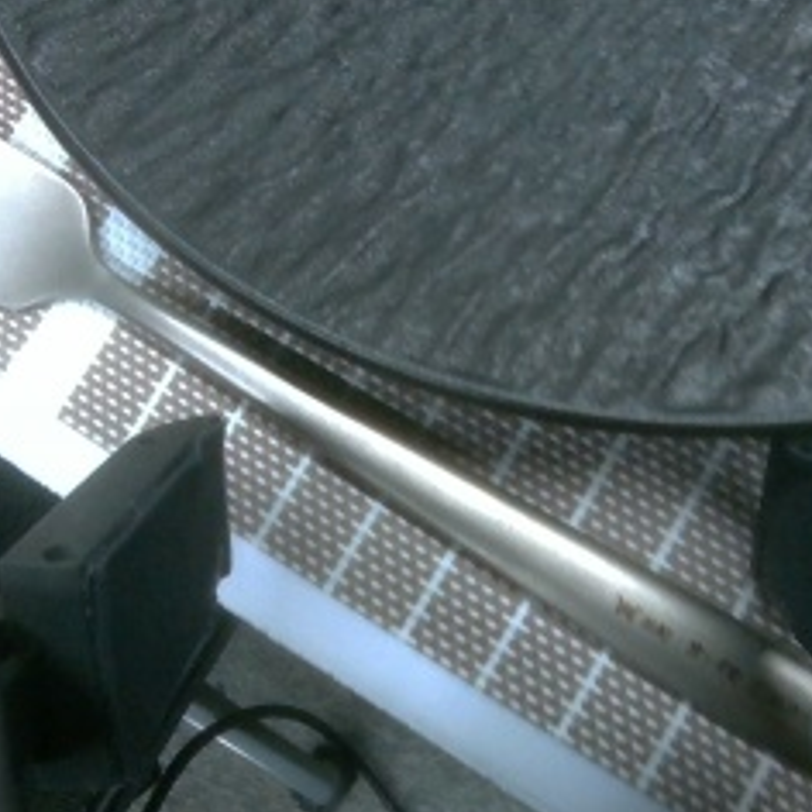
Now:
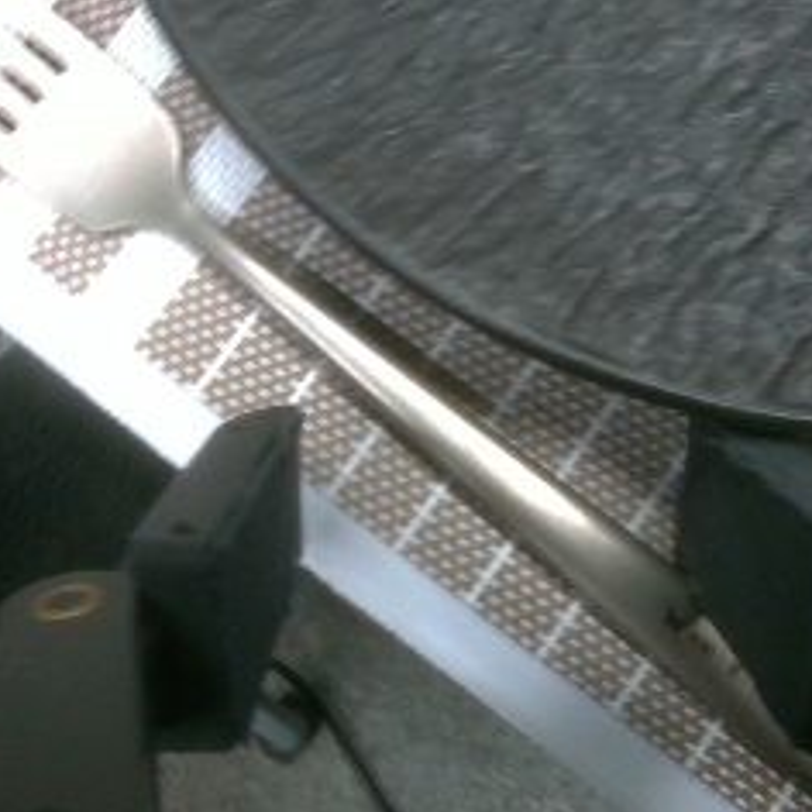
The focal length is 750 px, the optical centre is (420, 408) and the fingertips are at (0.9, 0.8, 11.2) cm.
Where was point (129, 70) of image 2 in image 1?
[28, 153]
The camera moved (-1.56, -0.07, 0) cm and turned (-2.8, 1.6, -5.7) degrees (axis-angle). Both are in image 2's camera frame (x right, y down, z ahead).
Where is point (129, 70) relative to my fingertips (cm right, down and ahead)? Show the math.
Same point in image 1: (28, 153)
Lens distortion: small
With the camera's turn undone = (28, 153) rotated by (2.8, -1.6, 5.7) degrees = (23, 67)
Parallax in x = 23 - 129 = -106 px
Pixels from centre = 23 - 420 = -397 px
Depth = (focal length * move right - pixels from centre * move ahead) / parallax = (750 * (-1.56) - (-397) * 0) / (-106) = (-1170 - 0) / (-106) = -1170 / (-106) = 11.0 cm
Right of the camera = (x - centre x) * depth / focal length = (129 - 420) * 11.0 / 750 = -4.3 cm
Down from the camera = (y - centre y) * depth / focal length = (70 - 408) * 11.0 / 750 = -5.0 cm
Offset = (right, down, depth) - fingertips = (-4.3, -5.0, 11.0) - (0.9, 0.8, 11.2) = (-5.2, -5.8, -0.2) cm
Between the fingers? no
